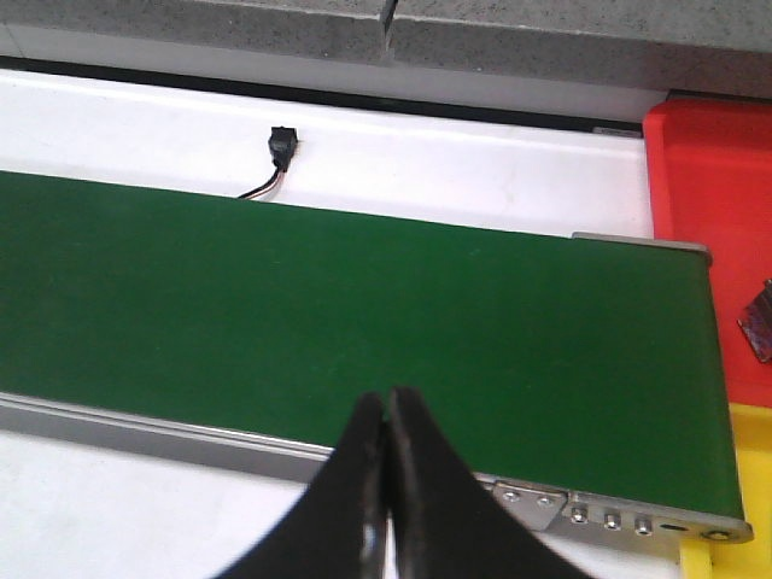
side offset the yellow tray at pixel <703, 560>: Right 15.2 centimetres.
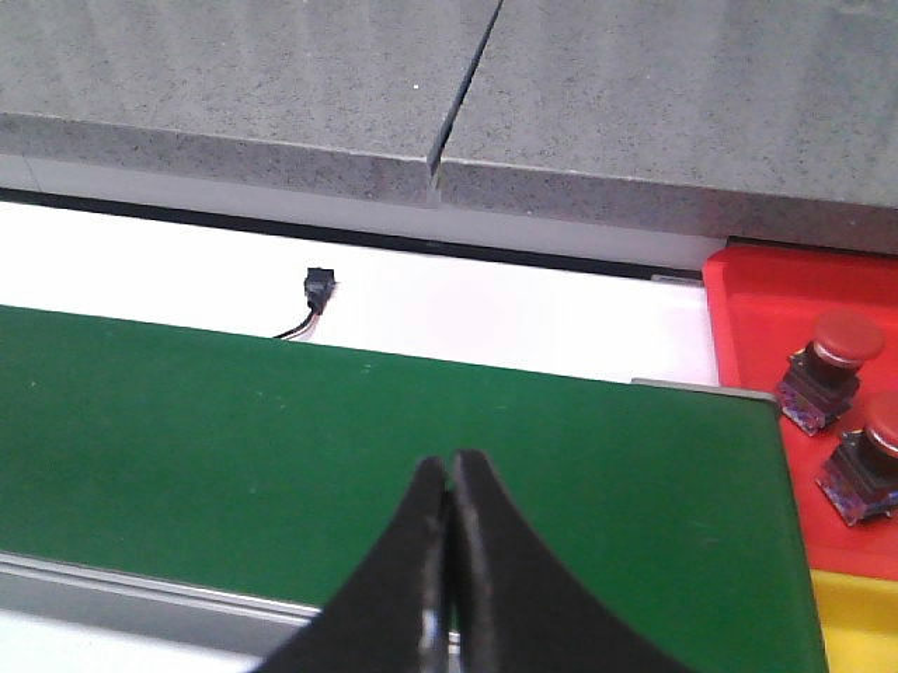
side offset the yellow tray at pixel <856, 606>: Right 20.0 centimetres.
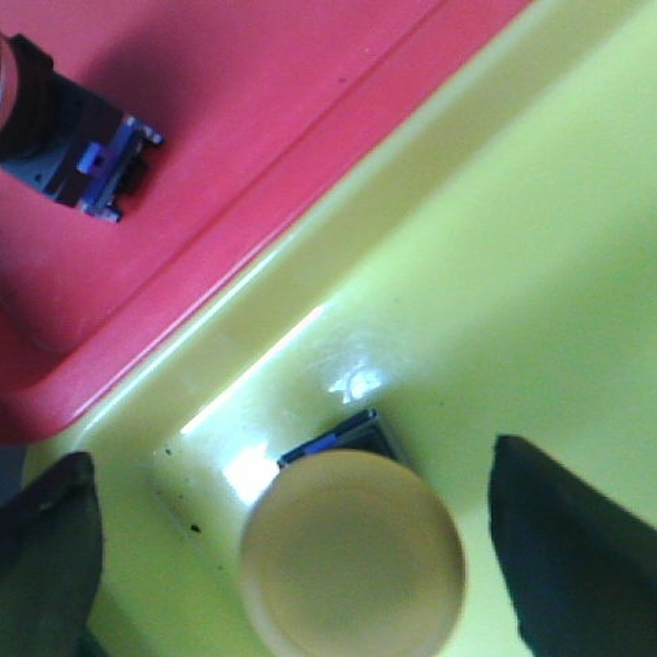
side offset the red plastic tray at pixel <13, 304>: Left 9.0 centimetres.
